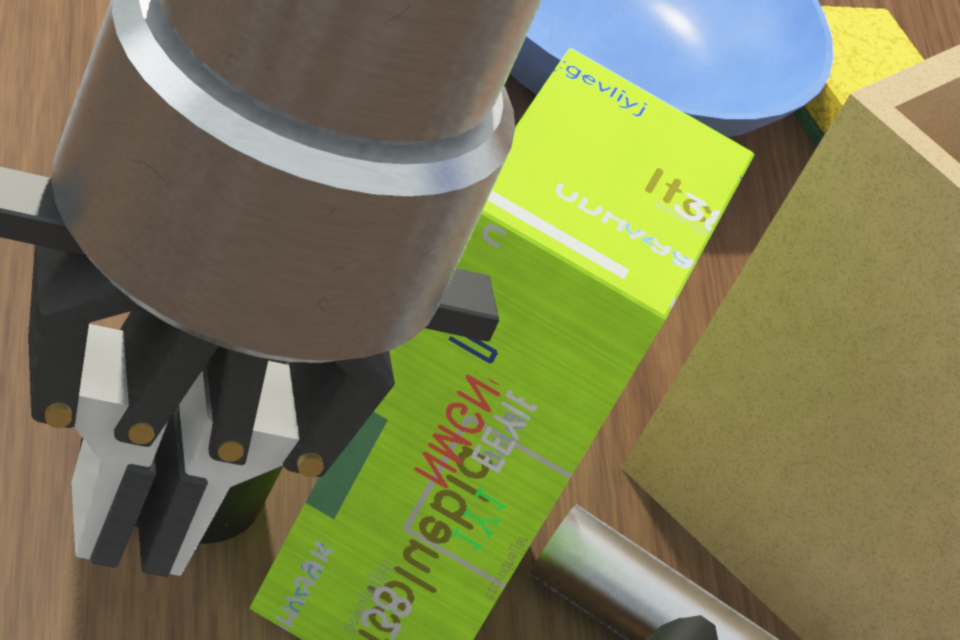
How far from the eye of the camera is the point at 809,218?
99.1 centimetres

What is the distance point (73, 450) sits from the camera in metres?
0.969

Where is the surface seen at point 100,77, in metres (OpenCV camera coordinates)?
(-0.062, -0.040, 0.515)

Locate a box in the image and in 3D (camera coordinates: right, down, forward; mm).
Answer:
(520, 398), at (11, 22, 876)

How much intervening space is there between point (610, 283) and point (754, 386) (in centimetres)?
18.7

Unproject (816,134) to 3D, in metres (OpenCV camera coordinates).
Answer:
(0.135, -0.074, 1.264)

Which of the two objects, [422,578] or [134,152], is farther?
[422,578]

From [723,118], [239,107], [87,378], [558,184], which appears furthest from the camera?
[723,118]

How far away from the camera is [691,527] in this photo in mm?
1057

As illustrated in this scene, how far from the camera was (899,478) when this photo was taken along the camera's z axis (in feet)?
3.275

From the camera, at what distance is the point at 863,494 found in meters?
1.009

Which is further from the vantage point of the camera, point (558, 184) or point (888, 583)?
point (888, 583)

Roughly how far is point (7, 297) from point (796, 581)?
27.3 centimetres

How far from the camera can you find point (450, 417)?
887 millimetres

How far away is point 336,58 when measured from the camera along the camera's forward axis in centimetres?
49.0

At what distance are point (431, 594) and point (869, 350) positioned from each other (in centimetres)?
16.8

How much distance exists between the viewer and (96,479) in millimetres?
563

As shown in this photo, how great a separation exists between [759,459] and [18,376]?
0.241 meters
